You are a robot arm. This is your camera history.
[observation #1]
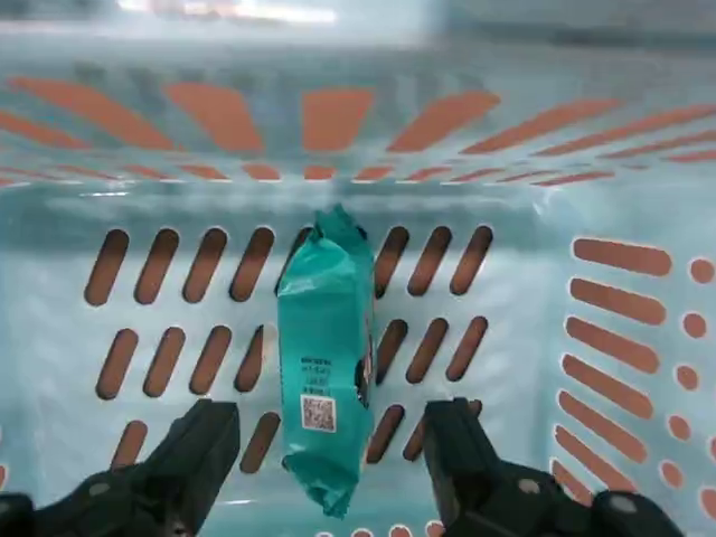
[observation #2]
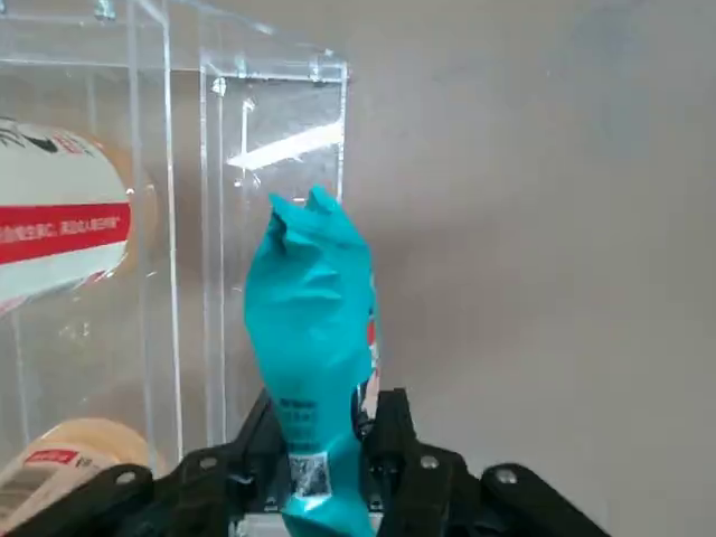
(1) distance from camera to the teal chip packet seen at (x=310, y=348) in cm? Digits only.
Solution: 9.8
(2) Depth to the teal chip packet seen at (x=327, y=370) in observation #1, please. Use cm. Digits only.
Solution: 17.3
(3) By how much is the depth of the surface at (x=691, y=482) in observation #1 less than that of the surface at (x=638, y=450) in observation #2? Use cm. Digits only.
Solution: 15.3
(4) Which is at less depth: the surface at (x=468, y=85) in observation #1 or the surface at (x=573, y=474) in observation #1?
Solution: surface at (x=468, y=85) in observation #1
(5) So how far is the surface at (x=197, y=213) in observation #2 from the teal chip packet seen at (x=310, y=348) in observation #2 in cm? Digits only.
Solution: 19.2
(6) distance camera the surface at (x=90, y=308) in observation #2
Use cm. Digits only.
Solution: 26.8
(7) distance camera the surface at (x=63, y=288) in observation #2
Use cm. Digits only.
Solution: 14.1
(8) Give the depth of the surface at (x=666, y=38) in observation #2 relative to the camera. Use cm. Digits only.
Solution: 25.4
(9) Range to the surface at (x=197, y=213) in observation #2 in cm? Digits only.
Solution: 26.1
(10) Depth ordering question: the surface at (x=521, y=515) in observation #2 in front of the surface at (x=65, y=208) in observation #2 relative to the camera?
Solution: yes
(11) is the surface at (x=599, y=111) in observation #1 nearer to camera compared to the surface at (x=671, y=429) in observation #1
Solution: yes
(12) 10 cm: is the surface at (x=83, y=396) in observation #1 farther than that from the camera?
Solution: yes
